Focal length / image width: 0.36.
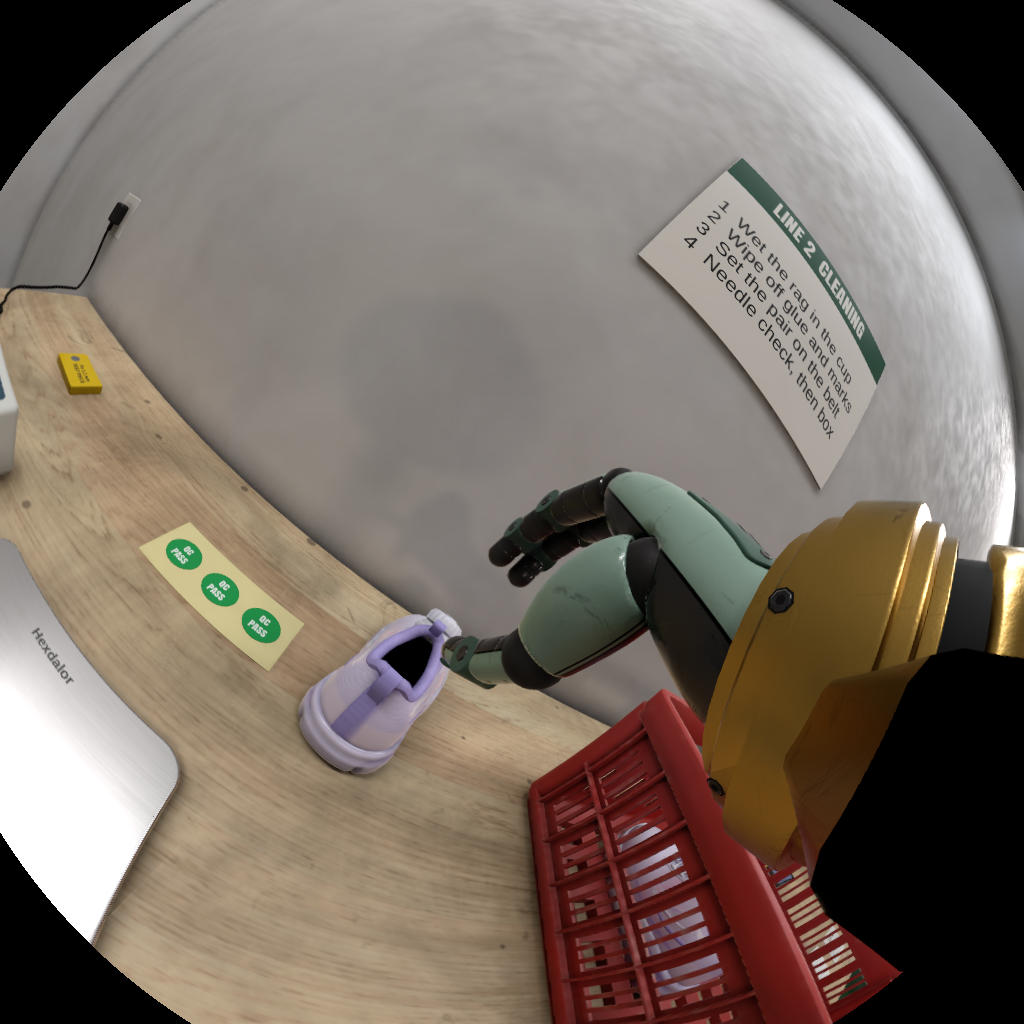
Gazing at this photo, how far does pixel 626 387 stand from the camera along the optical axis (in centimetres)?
36.4

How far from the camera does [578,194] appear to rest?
0.297 meters

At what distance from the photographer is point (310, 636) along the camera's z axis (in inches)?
10.74

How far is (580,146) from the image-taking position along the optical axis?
0.275 meters

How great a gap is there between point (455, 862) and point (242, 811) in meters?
0.149

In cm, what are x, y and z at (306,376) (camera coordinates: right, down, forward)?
(-22.7, -15.0, 34.0)

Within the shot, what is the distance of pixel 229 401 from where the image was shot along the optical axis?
337mm

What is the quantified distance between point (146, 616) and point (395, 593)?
0.286m

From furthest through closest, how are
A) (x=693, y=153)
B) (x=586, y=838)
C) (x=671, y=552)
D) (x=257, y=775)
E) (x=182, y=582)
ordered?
(x=693, y=153)
(x=586, y=838)
(x=182, y=582)
(x=257, y=775)
(x=671, y=552)

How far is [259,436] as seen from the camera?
35.3cm

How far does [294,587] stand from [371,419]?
0.190 metres

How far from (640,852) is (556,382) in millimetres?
413

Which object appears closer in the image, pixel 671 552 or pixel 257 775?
pixel 671 552

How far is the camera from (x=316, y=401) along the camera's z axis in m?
0.348

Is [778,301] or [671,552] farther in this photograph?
[778,301]

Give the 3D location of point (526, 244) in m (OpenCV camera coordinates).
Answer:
(0.015, -0.285, 0.315)

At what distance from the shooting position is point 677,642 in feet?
0.190

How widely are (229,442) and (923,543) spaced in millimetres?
526

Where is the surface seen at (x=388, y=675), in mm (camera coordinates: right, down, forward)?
(-65, 87, 172)

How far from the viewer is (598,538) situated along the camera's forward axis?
0.149m

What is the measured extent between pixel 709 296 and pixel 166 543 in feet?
1.984

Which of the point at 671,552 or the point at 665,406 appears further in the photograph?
the point at 665,406

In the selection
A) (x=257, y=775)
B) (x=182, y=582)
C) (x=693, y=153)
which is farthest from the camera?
(x=693, y=153)
